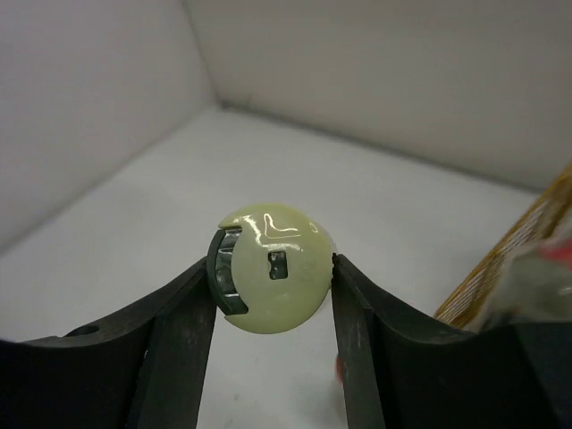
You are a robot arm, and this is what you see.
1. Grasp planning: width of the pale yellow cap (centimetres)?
That'd be about 4.5 centimetres.
